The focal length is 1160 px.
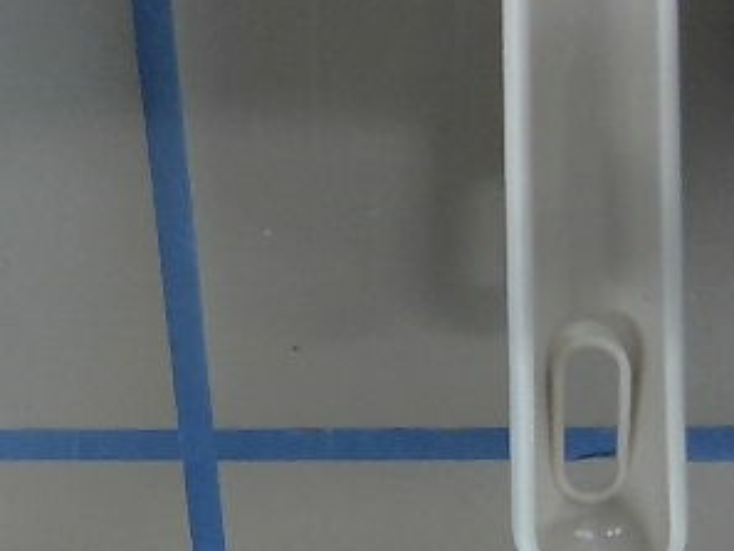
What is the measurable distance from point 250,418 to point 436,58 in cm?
11.0

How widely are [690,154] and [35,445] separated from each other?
0.194m

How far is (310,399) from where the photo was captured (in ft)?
1.030

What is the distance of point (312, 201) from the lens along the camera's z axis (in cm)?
29.7

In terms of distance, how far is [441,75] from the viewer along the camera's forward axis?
0.934 ft

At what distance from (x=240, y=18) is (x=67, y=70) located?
0.046 metres

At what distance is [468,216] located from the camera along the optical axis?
0.968 feet

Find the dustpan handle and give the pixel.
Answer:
(594, 349)

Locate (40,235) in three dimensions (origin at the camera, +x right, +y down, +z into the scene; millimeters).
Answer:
(-87, -10, 305)

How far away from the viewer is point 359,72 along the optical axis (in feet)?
0.938

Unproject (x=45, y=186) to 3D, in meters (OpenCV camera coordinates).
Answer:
(-0.084, -0.023, 0.301)

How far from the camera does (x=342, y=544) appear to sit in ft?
1.072

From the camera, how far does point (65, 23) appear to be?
0.944ft

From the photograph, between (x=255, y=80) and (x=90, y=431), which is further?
(x=90, y=431)

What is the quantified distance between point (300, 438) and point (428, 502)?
0.040m

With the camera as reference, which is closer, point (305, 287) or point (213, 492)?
point (305, 287)

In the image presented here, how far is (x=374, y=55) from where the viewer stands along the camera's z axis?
0.934 feet
